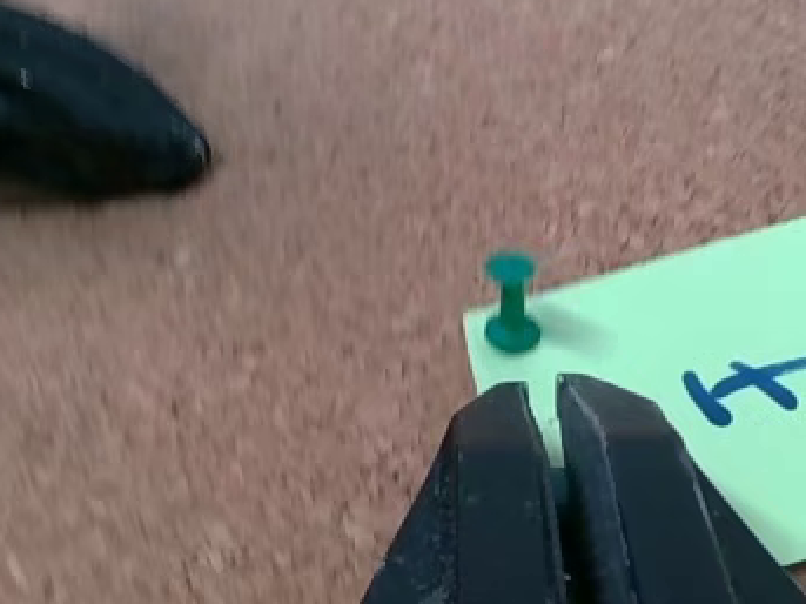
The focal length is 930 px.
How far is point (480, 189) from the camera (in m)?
0.15
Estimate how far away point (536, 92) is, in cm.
16.7
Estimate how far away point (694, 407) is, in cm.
11.3
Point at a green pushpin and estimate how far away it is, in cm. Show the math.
Position in the image: (511, 330)
Edges: (513, 252), (513, 351)
Span in pixels = 351 - 252 = 99 px
Physical span ≈ 1.3 cm
Distance = focal length · physical span / span in pixels = 930 · 1.3 / 99 = 12.2 cm
